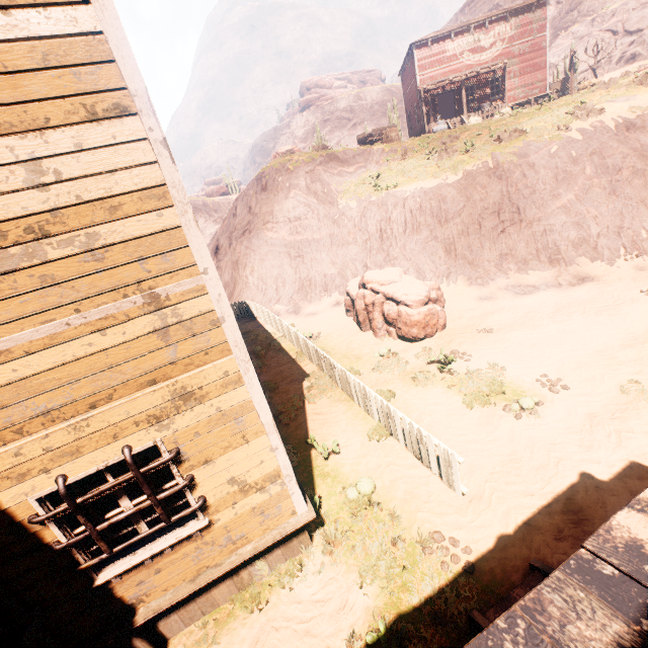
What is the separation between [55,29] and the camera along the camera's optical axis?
2.77 metres

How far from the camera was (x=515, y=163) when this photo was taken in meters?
15.2

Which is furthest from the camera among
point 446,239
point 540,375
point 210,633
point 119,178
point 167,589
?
point 446,239

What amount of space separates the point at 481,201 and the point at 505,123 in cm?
874

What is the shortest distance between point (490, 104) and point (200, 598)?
34.5 m

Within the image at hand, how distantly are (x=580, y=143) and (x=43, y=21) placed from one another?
1895 cm

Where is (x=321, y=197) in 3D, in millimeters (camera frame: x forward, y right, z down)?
(20375, -159, -7927)

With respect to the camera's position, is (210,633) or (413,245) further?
(413,245)

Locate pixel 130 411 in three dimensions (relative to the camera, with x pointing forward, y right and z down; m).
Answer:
(3.78, -2.26, 1.02)

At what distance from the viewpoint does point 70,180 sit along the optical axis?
3.06 meters

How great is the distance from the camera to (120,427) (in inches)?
149

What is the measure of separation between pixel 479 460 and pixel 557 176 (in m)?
14.1

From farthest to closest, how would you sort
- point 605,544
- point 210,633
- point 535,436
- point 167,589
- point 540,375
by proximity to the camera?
point 540,375 → point 535,436 → point 210,633 → point 167,589 → point 605,544

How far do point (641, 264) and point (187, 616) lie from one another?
55.9 feet

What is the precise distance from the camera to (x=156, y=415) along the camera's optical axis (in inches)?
154

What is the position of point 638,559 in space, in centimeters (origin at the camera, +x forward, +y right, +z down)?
(144, 139, 104)

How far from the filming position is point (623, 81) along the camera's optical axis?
18203 millimetres

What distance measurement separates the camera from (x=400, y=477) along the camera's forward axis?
259 inches

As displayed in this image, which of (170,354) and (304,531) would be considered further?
(304,531)

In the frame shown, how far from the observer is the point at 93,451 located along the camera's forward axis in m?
3.74

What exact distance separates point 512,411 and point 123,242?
26.2 ft

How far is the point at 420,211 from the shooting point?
53.3ft

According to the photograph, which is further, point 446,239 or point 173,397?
point 446,239
